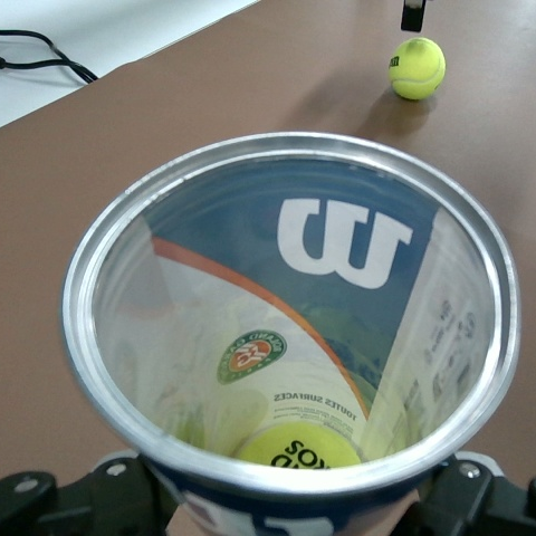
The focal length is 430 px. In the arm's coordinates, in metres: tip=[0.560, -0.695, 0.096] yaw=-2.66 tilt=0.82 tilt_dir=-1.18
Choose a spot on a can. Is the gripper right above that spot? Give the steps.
Can: at (280, 279)
Going straight down, the gripper lands at: (301, 479)
Error right in the picture ~ -0.012 m
Error up in the picture ~ 0.047 m
Picture right, in the arm's axes = (cos(yaw), sin(yaw)) = (cos(-2.66), sin(-2.66)) = (-0.886, -0.463)
Picture up, in the arm's axes = (-sin(yaw), cos(yaw)) = (0.463, -0.886)
Move = error right * picture right + error up * picture up = -0.012 * (-0.886, -0.463) + 0.047 * (0.463, -0.886) = (0.032, -0.036) m
Goal = tip + move = (0.560, -0.695) + (0.032, -0.036) = (0.592, -0.731) m
Length of the move = sqrt(0.032**2 + (-0.036)**2) = 0.048 m
Lined up (within 0.02 m)? 0.048 >= 0.02, so no
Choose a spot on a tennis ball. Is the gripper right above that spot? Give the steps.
Tennis ball: at (417, 66)
Going straight down, the gripper lands at: (301, 479)
Error right in the picture ~ 0.114 m
Error up in the picture ~ 0.429 m
Picture right, in the arm's axes = (cos(yaw), sin(yaw)) = (cos(-2.66), sin(-2.66)) = (-0.886, -0.463)
Picture up, in the arm's axes = (-sin(yaw), cos(yaw)) = (0.463, -0.886)
Move = error right * picture right + error up * picture up = 0.114 * (-0.886, -0.463) + 0.429 * (0.463, -0.886) = (0.098, -0.433) m
Goal = tip + move = (0.560, -0.695) + (0.098, -0.433) = (0.658, -1.128) m
Length of the move = sqrt(0.098**2 + (-0.433)**2) = 0.444 m
Lined up (within 0.02 m)? 0.444 >= 0.02, so no
